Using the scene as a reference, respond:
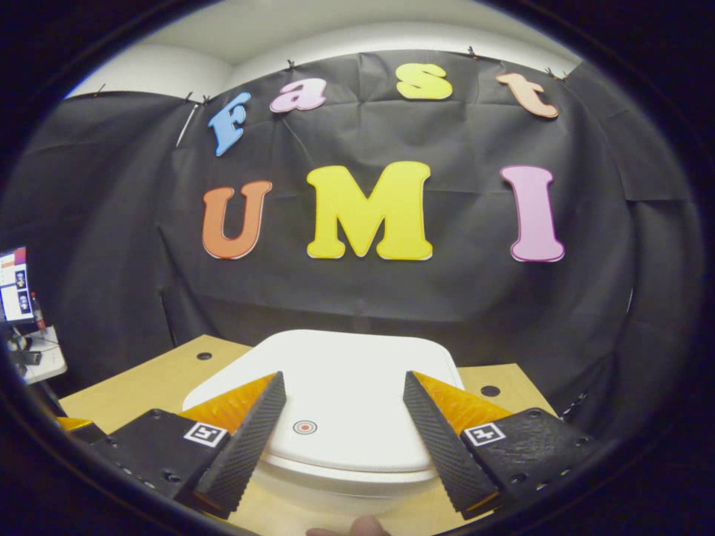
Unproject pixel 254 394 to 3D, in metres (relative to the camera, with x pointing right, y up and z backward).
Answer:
(-0.060, -0.084, -0.110)

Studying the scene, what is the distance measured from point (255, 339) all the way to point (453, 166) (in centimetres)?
88.3

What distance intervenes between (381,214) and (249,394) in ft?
1.894

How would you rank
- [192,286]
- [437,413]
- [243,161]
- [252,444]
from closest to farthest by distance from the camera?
[252,444], [437,413], [243,161], [192,286]

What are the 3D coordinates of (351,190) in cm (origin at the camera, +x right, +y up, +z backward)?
(-1.4, 24.4, -62.8)

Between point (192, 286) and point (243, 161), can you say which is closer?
point (243, 161)

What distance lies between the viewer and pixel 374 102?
1.925 feet

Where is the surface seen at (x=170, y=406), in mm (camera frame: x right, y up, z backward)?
(-442, -373, -329)

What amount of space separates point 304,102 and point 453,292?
86.9 centimetres

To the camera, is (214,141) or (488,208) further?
(214,141)

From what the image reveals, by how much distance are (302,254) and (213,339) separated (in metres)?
0.534

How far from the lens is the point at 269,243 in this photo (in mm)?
694

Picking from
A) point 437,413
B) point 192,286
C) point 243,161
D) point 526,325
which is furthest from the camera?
point 192,286

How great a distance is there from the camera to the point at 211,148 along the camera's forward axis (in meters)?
0.741

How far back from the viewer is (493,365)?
583mm

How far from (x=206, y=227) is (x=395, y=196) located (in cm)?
68.4

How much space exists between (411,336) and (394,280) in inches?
7.09

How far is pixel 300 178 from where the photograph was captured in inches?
25.97

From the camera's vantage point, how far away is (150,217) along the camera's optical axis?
72.3 centimetres

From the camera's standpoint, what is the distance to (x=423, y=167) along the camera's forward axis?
0.574 meters

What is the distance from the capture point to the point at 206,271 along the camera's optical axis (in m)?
0.759

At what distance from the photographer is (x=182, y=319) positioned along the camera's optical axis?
2.647ft

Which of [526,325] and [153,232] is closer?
[526,325]
